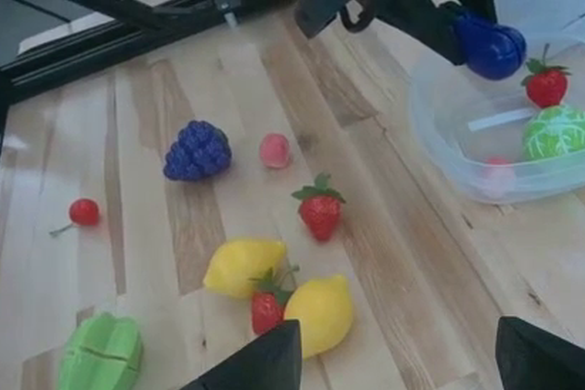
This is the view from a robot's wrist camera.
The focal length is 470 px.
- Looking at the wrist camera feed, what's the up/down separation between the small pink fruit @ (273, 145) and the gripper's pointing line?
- 0.2 cm up.
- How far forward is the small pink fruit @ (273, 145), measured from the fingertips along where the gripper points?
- About 32.9 cm.
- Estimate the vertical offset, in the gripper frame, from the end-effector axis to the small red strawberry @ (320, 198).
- 2.8 cm down.
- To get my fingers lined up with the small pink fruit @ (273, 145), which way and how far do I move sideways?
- 8.5 cm to the left.
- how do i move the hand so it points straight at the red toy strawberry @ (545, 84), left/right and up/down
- 14.3 cm to the right, 5.5 cm up.
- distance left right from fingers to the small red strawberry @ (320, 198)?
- 3.8 cm to the left.
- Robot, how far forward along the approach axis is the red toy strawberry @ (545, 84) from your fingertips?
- About 30.6 cm.
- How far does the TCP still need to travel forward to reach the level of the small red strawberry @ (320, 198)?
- About 25.3 cm.
